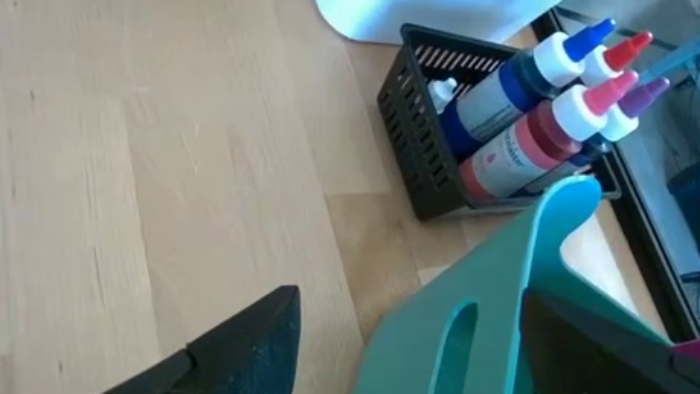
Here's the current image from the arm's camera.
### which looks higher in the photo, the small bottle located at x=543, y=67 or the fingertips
In the photo, the small bottle located at x=543, y=67 appears higher than the fingertips.

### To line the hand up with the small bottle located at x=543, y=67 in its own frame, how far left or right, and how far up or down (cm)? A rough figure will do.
Move 9 centimetres to the right and 4 centimetres up.

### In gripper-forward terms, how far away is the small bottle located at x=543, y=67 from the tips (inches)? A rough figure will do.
Looks like 7 inches.

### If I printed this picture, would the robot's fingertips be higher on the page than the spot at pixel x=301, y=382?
Yes.

